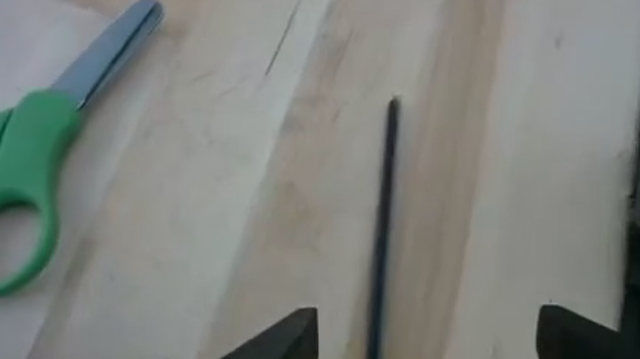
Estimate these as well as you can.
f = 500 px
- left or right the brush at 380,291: left
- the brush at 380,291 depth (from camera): 17.0 centimeters
